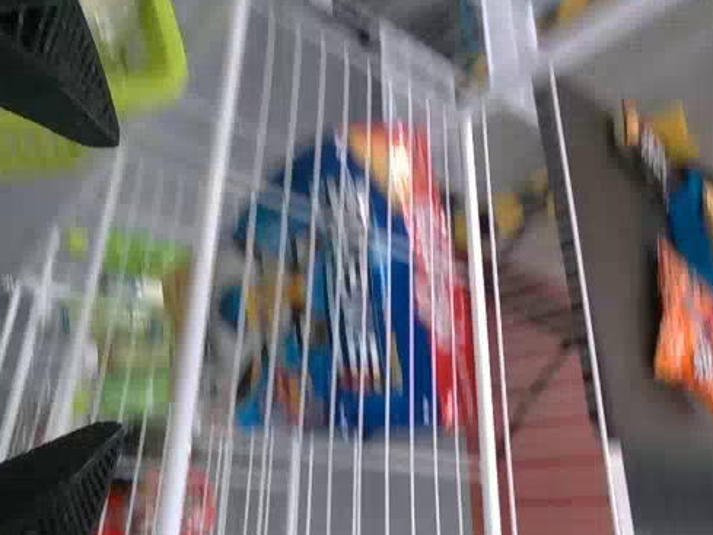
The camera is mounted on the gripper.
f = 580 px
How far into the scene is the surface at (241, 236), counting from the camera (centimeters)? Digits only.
54.9
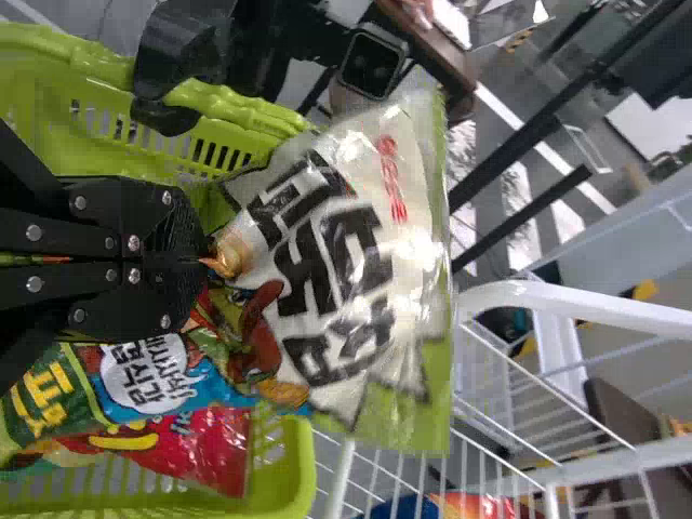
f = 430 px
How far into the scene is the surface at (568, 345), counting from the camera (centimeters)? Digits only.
164.1
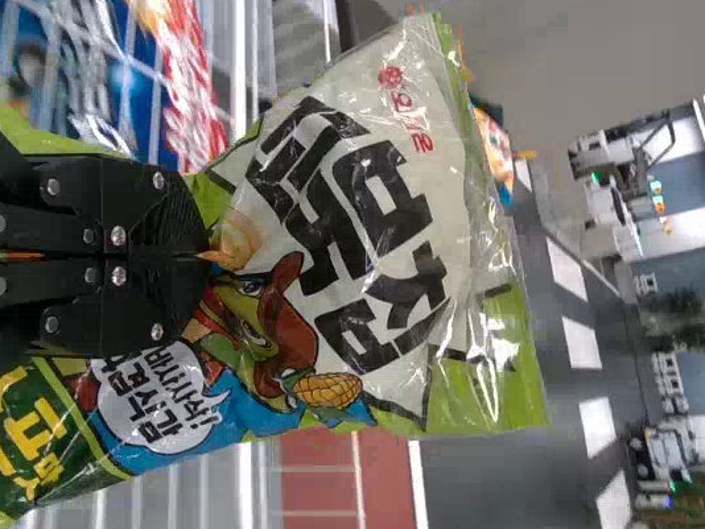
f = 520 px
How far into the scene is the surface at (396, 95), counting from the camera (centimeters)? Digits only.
16.8
